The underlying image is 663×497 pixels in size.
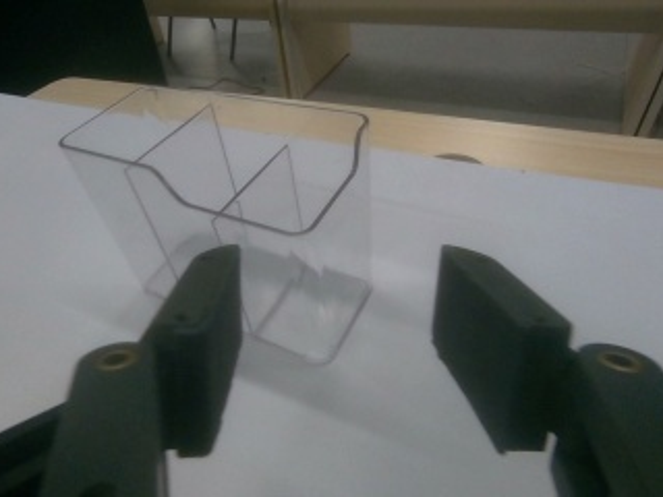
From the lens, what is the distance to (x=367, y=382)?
21.1cm

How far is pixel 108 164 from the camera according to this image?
0.185 m

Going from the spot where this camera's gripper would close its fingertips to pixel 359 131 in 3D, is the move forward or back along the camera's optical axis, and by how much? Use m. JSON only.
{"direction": "forward", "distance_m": 0.065}

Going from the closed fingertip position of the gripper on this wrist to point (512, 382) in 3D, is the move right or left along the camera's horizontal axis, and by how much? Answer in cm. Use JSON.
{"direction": "right", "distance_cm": 2.8}

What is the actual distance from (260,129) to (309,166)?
0.030 metres

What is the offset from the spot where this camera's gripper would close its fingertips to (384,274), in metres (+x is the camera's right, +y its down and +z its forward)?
(0.029, 0.008, 0.146)

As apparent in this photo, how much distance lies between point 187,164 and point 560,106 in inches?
72.46

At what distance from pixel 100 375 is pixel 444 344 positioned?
0.217 feet

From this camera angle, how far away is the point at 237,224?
171 millimetres

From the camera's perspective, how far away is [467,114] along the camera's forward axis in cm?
174.1

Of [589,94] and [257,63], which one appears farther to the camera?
[257,63]

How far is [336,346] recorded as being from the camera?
22.5cm

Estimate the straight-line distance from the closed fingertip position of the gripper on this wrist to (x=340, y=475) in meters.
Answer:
0.110

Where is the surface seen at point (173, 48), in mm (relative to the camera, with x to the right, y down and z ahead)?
(-892, -1124, 2460)

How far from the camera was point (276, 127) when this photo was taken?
0.212 meters

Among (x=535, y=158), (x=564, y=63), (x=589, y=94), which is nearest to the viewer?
(x=535, y=158)

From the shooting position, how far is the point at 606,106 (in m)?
1.717

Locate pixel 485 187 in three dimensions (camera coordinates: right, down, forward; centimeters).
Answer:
(10.2, -4.1, 30.8)

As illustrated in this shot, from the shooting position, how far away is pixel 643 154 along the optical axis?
36.4 cm

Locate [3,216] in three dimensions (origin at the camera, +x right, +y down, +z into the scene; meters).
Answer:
(-0.256, -0.025, 0.330)

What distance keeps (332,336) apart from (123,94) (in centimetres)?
45.7

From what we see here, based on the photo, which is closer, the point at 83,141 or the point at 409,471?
the point at 409,471

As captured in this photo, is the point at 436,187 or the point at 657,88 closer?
the point at 436,187

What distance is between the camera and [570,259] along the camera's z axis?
0.256m

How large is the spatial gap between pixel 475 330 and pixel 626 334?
178 mm

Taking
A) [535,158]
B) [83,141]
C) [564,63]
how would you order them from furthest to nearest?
[564,63], [535,158], [83,141]

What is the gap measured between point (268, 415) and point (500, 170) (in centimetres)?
22.8
